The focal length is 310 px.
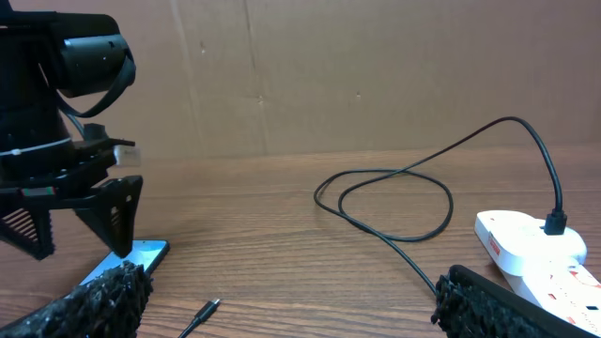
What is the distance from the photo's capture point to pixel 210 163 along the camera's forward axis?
64.1cm

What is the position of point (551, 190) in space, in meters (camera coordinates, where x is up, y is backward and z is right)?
(-0.032, -0.426, 0.358)

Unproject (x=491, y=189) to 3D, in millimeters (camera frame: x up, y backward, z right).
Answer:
(-31, -445, 285)

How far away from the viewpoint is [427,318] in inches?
10.74

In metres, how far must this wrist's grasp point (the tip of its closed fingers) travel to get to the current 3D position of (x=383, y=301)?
0.24

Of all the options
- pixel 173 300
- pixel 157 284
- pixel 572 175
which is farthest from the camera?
pixel 572 175

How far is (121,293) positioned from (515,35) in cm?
63.2

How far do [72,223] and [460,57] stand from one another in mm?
701

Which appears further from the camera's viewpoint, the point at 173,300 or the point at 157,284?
the point at 157,284

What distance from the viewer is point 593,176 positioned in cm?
44.4

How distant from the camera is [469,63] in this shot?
0.52 meters

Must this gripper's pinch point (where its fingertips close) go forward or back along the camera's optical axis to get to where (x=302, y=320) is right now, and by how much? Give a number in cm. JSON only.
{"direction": "forward", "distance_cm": 19.1}

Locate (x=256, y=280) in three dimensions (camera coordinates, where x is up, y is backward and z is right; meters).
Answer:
(-0.124, -0.336, -0.045)

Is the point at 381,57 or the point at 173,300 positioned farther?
the point at 381,57

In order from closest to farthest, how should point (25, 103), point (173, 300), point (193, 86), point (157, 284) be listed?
1. point (25, 103)
2. point (173, 300)
3. point (157, 284)
4. point (193, 86)

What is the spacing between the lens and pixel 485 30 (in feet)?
1.64

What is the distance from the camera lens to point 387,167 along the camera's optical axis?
541 mm

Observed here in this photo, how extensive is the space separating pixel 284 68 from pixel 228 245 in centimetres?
34.5

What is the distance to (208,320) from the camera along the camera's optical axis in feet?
0.97

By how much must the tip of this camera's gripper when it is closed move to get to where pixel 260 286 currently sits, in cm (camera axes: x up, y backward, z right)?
(-9.3, -23.3, -4.0)

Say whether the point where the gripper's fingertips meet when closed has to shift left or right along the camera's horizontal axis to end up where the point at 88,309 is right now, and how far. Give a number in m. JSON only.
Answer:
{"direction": "left", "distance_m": 0.048}

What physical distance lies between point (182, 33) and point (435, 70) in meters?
0.47

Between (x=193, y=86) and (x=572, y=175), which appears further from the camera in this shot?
(x=193, y=86)

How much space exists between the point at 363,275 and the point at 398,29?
0.41 metres

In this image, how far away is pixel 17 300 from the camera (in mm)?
347

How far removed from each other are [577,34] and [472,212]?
1.173 feet

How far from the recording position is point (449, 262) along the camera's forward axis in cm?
32.8
